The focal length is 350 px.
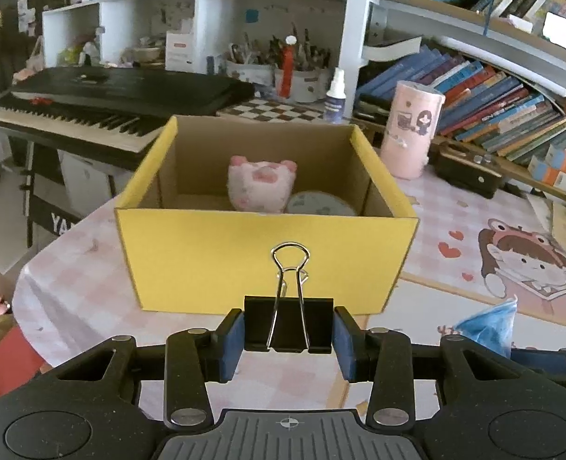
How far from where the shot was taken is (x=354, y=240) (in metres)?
0.266

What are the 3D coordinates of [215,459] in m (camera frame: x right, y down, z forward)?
(-0.012, 0.039, 0.048)

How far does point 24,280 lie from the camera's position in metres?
0.328

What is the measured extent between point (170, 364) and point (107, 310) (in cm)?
26.7

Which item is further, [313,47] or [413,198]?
[313,47]

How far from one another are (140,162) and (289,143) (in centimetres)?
28.9

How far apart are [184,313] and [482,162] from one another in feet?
1.873

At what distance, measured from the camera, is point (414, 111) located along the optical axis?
512mm

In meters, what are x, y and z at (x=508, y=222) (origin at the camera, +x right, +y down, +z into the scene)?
(0.392, -0.014, 0.508)

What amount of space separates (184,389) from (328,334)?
83 millimetres

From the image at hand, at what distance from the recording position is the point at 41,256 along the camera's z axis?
0.344 m

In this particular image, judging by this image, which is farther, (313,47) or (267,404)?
(313,47)

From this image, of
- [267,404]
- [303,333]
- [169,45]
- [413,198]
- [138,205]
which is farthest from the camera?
[169,45]

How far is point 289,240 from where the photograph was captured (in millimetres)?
261

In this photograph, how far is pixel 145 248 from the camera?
0.258m

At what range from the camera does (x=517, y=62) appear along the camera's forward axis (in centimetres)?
64.8

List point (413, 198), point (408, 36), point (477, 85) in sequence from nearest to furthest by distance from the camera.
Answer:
point (413, 198) < point (477, 85) < point (408, 36)

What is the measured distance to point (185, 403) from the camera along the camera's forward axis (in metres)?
0.064

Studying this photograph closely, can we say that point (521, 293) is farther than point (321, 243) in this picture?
Yes

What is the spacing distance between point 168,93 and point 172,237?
0.587 metres

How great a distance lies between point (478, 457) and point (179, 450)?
0.171ft

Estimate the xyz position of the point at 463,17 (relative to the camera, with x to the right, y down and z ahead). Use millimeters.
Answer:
(343, -409, 502)

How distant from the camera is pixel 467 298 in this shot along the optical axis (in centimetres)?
35.7
